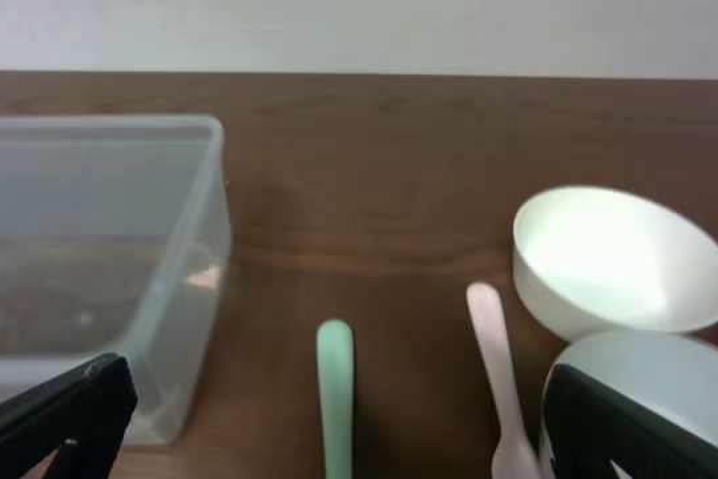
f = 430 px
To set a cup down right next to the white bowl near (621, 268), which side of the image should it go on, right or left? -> right
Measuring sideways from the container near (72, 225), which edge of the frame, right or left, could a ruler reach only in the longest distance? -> right
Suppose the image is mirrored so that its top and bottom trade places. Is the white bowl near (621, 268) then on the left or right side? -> right
